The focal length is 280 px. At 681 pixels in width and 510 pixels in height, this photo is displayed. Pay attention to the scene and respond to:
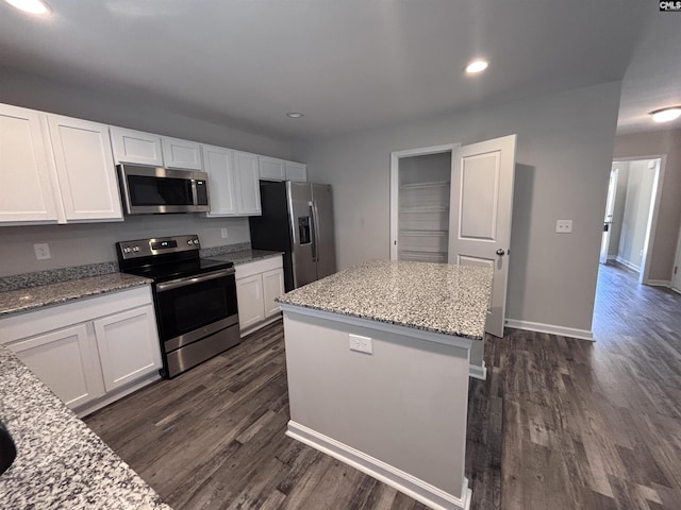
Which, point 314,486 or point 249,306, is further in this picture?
point 249,306

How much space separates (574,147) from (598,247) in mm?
982

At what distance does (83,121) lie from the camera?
2.03 m

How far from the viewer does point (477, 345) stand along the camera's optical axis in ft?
7.27

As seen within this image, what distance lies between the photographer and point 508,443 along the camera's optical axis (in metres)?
1.64

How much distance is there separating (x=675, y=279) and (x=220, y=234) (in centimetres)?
658

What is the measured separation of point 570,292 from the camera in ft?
9.34

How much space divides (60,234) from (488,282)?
3.18 metres

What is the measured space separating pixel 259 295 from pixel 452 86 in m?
2.79

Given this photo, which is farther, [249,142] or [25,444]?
[249,142]

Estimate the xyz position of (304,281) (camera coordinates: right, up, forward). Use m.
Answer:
(-0.46, -0.33, 3.62)

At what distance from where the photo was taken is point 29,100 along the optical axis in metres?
2.04

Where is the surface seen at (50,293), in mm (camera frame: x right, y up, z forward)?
(-1903, -255, 1851)

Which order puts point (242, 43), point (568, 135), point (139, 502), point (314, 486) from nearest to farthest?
point (139, 502)
point (314, 486)
point (242, 43)
point (568, 135)

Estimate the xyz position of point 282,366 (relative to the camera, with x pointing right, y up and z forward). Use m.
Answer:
(-0.52, -0.99, 2.51)

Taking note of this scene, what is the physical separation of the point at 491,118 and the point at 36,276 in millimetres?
4239

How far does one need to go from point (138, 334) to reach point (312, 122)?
9.05ft

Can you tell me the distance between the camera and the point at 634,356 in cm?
249

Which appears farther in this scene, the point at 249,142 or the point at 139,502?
the point at 249,142

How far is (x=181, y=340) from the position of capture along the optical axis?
2391 millimetres

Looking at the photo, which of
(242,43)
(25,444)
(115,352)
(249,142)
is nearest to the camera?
(25,444)

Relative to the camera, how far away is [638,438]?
1650 mm

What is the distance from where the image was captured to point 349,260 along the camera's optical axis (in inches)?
166
